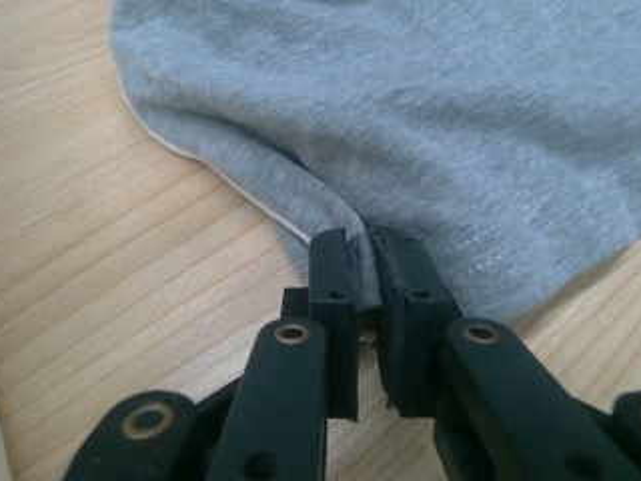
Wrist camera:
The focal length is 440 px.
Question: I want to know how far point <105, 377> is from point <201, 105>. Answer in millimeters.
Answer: 86 mm

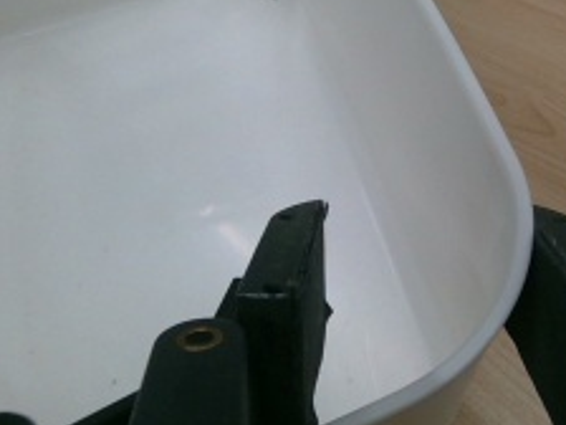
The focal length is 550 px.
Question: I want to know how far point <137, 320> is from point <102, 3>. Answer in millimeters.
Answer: 183 mm

